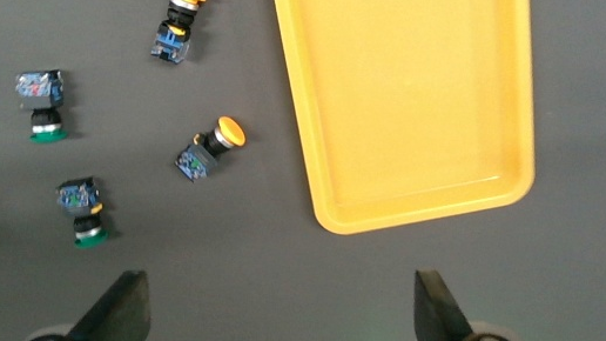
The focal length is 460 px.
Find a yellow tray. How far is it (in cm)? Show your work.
Location: (411, 66)
Edge pixels: (292, 94), (531, 52)
Size in pixels = √((531 - 292)² + (94 - 52)²) = 243 px
Physical size ≈ 26.7 cm
Depth = focal length × physical size / size in pixels = 460 × 26.7 / 243 = 50.5 cm
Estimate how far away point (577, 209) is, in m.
0.585
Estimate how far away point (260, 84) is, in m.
0.526
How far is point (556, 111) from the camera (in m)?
0.546
